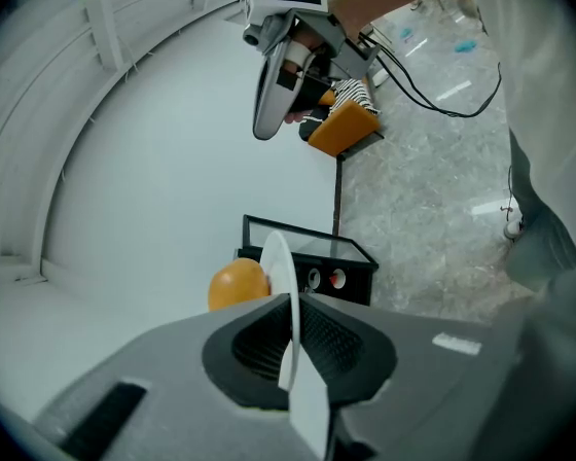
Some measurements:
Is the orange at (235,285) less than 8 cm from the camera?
Nope
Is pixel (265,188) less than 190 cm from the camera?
Yep
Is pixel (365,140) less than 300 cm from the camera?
Yep
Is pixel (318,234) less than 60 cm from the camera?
Nope
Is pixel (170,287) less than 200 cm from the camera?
Yep
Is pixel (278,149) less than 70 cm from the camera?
Nope
